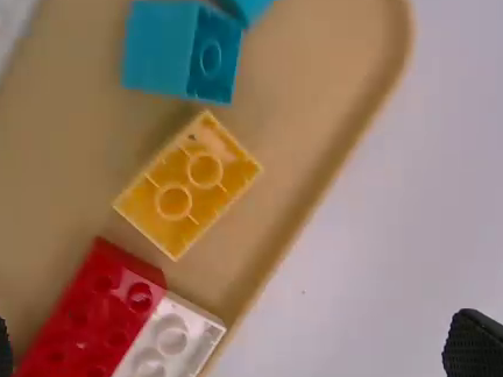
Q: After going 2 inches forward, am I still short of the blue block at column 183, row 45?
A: yep
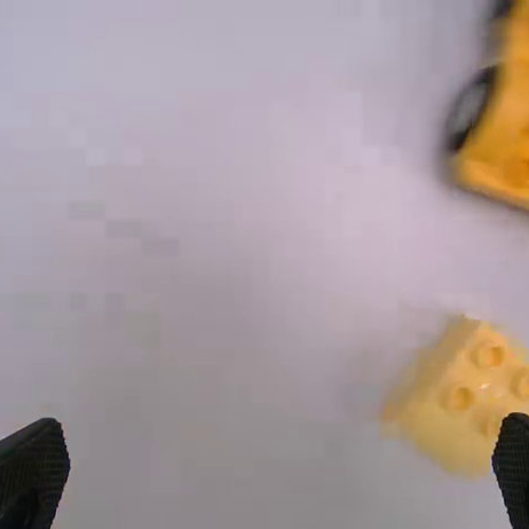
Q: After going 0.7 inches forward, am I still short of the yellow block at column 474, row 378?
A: yep
